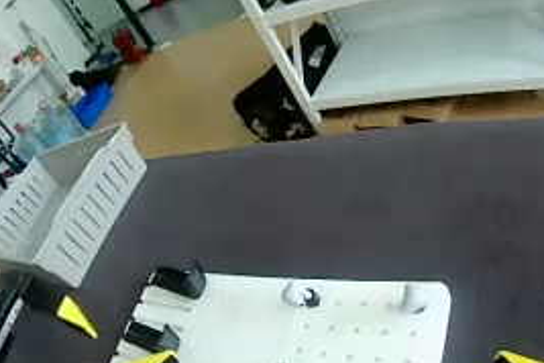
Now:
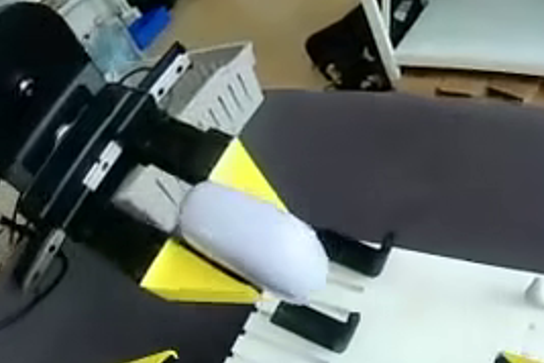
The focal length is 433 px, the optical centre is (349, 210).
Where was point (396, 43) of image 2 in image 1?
[312, 90]
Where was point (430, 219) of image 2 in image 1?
[246, 248]
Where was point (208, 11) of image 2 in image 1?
[147, 81]
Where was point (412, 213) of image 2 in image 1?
[234, 245]
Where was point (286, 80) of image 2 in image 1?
[212, 142]
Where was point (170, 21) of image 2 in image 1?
[112, 96]
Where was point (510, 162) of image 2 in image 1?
[314, 188]
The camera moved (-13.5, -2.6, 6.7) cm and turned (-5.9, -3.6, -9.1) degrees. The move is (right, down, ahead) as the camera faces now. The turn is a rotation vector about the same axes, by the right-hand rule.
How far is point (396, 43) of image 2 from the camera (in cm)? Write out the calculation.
Match in image 1: (312, 90)
Lens distortion: too large to triangulate
Depth by eye ≈ 163.9 cm
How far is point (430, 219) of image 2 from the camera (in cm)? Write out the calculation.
Match in image 1: (246, 248)
Lens distortion: small
Corrected for the turn = (246, 248) rotated by (5.9, 3.6, 9.1) degrees = (273, 189)
Disparity in x = 273 − 430 = -157 px
Pixels from centre = 273 − 349 = -76 px
Depth = (focal length × move right − pixels from centre × move ahead) / disparity = (433 × (-13.5) − (-76) × 6.7) / (-157) = (-5845.5 − (-509.2)) / (-157) = -5336.3 / (-157) = 34.0 cm
